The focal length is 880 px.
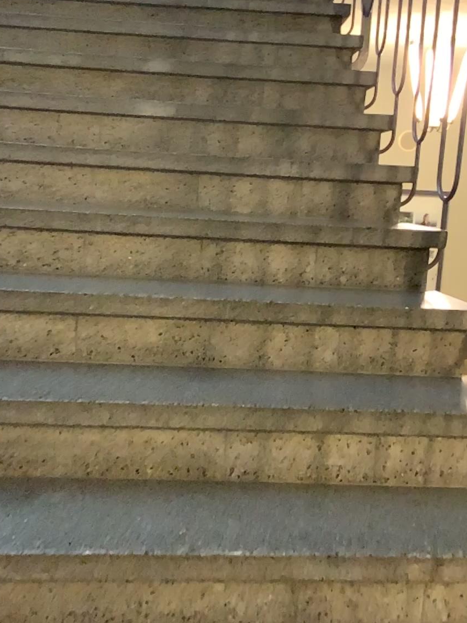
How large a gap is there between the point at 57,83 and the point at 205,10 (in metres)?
0.98

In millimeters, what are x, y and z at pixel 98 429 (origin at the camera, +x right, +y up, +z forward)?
(-263, -231, 1708)

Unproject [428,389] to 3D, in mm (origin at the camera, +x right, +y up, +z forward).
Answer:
(431, -171, 1954)

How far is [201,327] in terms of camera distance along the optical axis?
79.6 inches

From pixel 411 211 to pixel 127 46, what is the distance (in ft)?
4.30

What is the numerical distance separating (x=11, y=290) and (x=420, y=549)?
3.42 ft

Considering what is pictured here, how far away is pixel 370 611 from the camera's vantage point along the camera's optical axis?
1500 millimetres

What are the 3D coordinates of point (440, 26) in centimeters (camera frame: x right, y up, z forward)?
(60, 83, 255)

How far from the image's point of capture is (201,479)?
175 centimetres

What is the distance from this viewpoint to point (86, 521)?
4.95 feet

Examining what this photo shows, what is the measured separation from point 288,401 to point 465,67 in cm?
114

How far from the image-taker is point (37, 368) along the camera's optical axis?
1.92 meters

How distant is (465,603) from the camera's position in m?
1.52

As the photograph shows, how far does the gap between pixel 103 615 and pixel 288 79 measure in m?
2.20

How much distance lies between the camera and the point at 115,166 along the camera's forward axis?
2575 mm

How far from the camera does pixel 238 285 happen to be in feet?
7.31

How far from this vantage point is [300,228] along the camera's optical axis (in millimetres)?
2324
